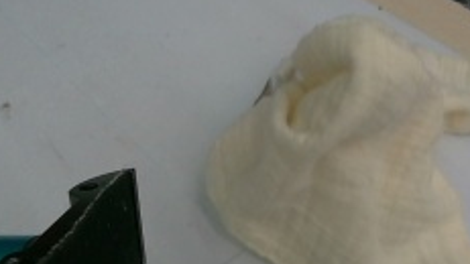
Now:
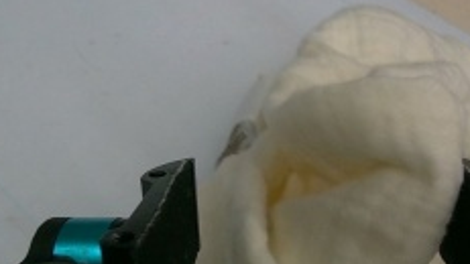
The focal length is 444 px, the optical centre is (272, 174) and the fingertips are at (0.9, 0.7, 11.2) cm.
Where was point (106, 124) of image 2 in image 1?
[179, 86]
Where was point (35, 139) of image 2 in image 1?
[132, 93]
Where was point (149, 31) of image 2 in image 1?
[207, 29]
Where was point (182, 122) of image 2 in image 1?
[230, 85]
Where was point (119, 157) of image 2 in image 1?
[187, 105]
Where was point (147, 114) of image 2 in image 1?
[207, 80]
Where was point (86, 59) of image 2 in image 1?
[164, 45]
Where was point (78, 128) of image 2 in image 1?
[160, 88]
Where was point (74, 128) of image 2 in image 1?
[157, 88]
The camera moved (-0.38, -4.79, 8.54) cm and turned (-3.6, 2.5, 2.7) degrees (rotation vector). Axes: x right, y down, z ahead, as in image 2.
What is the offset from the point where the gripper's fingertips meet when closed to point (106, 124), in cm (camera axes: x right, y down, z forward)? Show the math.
Same point in image 1: (179, 86)
Lens distortion: small
With the camera's turn undone = (179, 86) rotated by (3.6, -2.5, -2.7) degrees = (152, 61)
Disparity in y = 61 - 124 = -63 px
Pixels from centre = 61 - 174 = -113 px
Depth = (focal length * move down - pixels from centre * move ahead) / disparity = (444 * (-4.79) - (-113) * 8.54) / (-63) = (-2126.76 - (-965.02)) / (-63) = -1161.74 / (-63) = 18.4 cm
Right of the camera = (x - centre x) * depth / focal length = (106 - 272) * 18.4 / 444 = -6.9 cm
Down from the camera = (y - centre y) * depth / focal length = (124 - 174) * 18.4 / 444 = -2.1 cm
Offset = (right, down, depth) - fingertips = (-6.9, -2.1, 18.4) - (0.9, 0.7, 11.2) = (-7.8, -2.8, 7.2) cm
If I closed now, would that point be between the fingertips? no
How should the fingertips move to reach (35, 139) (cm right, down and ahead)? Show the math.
Same point in image 1: (132, 93)
Lens distortion: small
With the camera's turn undone = (132, 93) rotated by (3.6, -2.5, -2.7) degrees = (104, 70)
Disparity in x = 104 - 35 = 69 px
Pixels from centre = 104 - 272 = -168 px
Depth = (focal length * move right - pixels from centre * move ahead) / disparity = (444 * (-0.38) - (-168) * 8.54) / 69 = (-168.72 - (-1434.72)) / 69 = 1266 / 69 = 18.3 cm
Right of the camera = (x - centre x) * depth / focal length = (35 - 272) * 18.3 / 444 = -9.8 cm
Down from the camera = (y - centre y) * depth / focal length = (139 - 174) * 18.3 / 444 = -1.4 cm
Offset = (right, down, depth) - fingertips = (-9.8, -1.4, 18.3) - (0.9, 0.7, 11.2) = (-10.7, -2.1, 7.1) cm
If I closed now, would that point be between the fingertips? no
